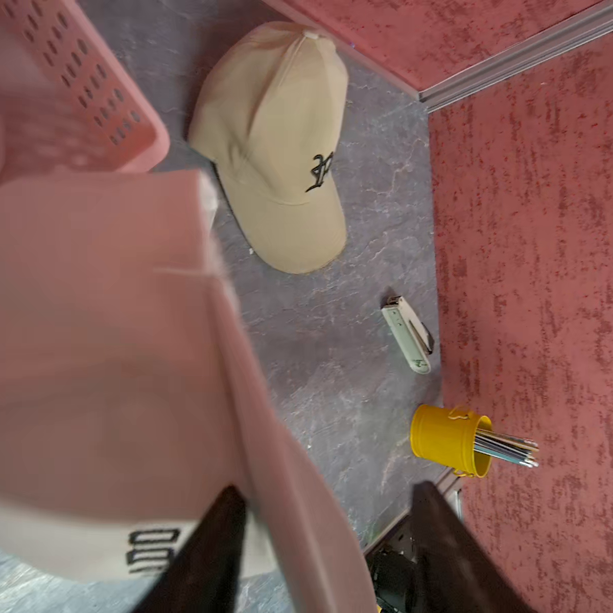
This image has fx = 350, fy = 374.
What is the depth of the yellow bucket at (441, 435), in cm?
56.4
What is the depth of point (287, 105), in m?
0.32
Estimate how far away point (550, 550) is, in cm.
66.1
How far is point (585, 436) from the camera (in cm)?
60.6
